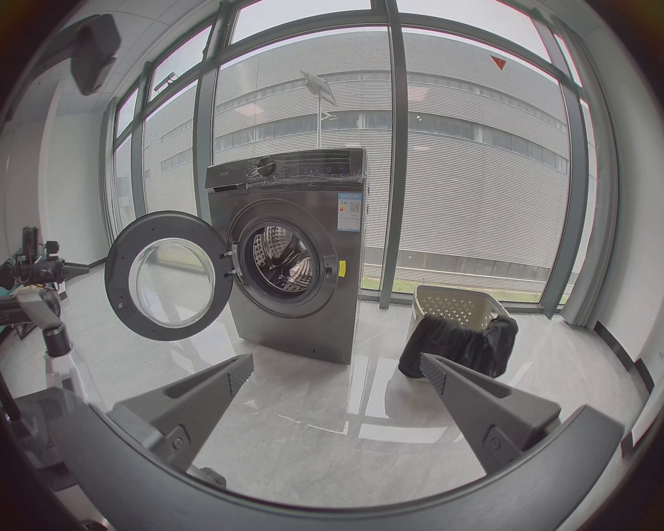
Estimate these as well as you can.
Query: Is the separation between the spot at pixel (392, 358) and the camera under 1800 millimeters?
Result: Yep
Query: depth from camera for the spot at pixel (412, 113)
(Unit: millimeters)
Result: 804 millimeters
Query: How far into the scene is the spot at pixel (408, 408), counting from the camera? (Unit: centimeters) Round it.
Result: 54 centimeters
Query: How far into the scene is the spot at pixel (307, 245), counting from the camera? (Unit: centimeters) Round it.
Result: 57 centimeters
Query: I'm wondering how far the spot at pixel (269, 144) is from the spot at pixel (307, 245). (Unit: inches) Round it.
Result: 40 inches
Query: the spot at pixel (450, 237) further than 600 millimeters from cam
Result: Yep
